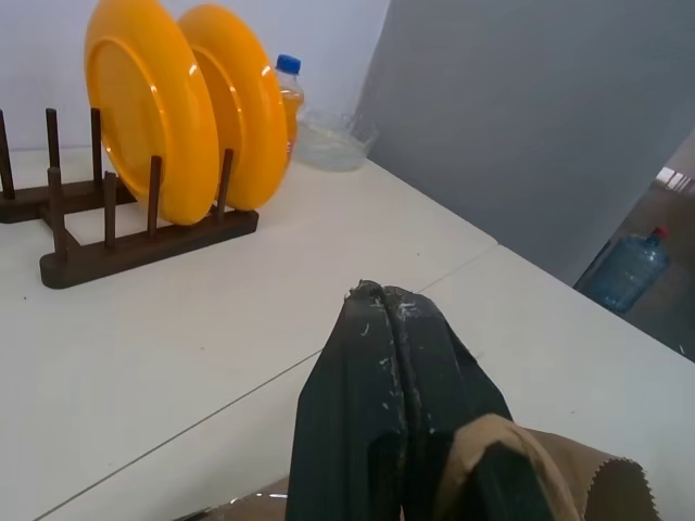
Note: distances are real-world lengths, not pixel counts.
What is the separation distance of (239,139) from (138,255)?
0.14 m

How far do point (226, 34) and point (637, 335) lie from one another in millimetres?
593

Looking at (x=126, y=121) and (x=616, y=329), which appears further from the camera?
(x=616, y=329)

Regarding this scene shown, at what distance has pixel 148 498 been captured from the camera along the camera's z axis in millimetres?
241

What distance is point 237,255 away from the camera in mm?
438

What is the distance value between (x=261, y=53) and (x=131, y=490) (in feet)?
1.07

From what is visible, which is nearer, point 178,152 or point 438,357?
point 438,357

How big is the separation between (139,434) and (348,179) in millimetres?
514

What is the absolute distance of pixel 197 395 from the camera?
0.988 feet

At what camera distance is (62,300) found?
332 millimetres

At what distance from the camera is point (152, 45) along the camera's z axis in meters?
0.31

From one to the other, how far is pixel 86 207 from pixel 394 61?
2.006ft

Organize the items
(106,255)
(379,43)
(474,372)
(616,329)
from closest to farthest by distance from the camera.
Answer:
(474,372), (106,255), (616,329), (379,43)

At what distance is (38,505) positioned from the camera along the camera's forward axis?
0.22m

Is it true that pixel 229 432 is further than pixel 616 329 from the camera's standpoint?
No

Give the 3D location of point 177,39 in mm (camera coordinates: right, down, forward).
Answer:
(-123, -162, 303)

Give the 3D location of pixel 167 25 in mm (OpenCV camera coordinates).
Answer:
(-130, -172, 304)

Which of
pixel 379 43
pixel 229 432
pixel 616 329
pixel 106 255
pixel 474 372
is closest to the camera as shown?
pixel 474 372

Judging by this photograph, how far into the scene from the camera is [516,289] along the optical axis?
1.846 feet

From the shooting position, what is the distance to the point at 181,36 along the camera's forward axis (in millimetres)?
306

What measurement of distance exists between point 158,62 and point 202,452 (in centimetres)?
27.5

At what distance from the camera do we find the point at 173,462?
0.26 meters

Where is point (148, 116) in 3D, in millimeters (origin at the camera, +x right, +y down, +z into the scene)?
(-164, -121, 348)
